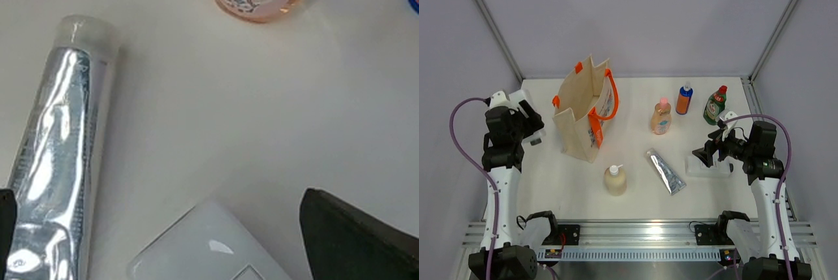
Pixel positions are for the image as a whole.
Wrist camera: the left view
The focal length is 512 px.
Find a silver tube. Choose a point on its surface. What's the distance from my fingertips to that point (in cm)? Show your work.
Where the fingertips would meet: pixel (155, 202), depth ≈ 14.9 cm
Silver tube: pixel (59, 163), depth ≈ 34.6 cm
Ahead = object depth − fingertip depth = 34.6 − 14.9 = 19.7 cm
Right of the fingertips ≈ -6.7 cm
Down from the fingertips ≈ -0.1 cm
Total distance = √(ahead² + right² + down²) = √(19.7² + (-6.7)² + (-0.1)²) = 20.8 cm
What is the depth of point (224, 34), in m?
0.403
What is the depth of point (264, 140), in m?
0.374
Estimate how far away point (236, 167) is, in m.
0.368
